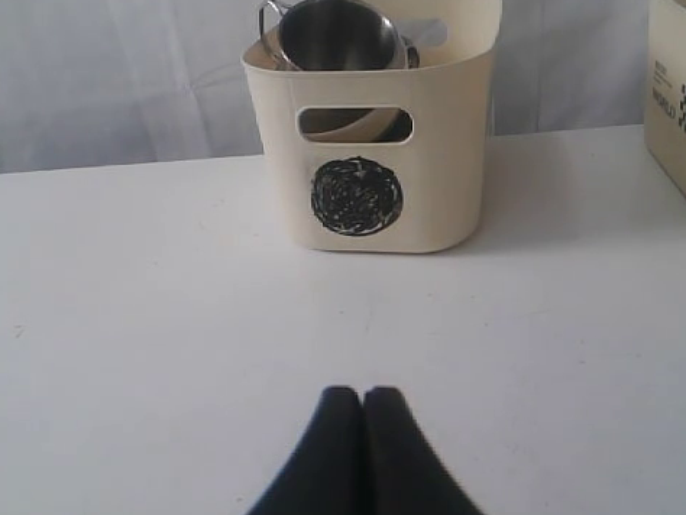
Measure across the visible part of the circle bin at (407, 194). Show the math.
Physical span ≈ 15.8 cm
Edge pixels: (256, 115), (486, 123)
Span in the image = sqrt((486 - 256)^2 + (123 - 115)^2) = 230 px
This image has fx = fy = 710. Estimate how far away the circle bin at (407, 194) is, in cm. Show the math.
Depth = focal length * physical span / span in the image = 710 * 15.8 / 230 = 48.8 cm
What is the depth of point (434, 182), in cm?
48.6
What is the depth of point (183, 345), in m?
0.456
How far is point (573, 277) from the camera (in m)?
0.483
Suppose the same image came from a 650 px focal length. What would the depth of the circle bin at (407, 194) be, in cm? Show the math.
Depth = focal length * physical span / span in the image = 650 * 15.8 / 230 = 44.7 cm
